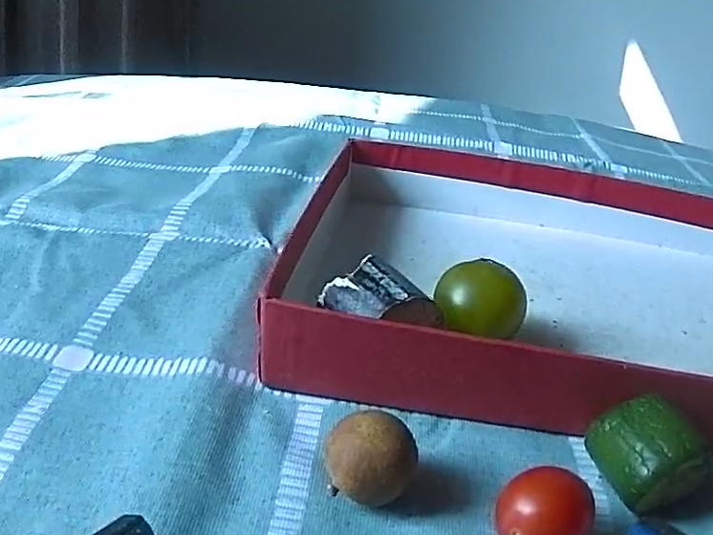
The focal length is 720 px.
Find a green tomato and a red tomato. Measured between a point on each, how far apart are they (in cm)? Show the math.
Green tomato: pixel (484, 298), depth ≈ 25.0 cm
Red tomato: pixel (547, 509), depth ≈ 17.5 cm
Difference in the image plane ≈ 5.9 cm
Depth difference = 25.0 - 17.5 = 7.5 cm
Total distance = √(difference in the image plane² + depth difference²) = √(5.9² + 7.5²) = 9.5 cm
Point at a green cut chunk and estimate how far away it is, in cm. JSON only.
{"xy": [648, 449], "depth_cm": 19.4}
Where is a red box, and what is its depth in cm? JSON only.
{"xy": [653, 289], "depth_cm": 33.2}
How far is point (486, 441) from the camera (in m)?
0.224
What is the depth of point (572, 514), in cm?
17.5
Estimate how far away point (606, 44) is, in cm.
103.5
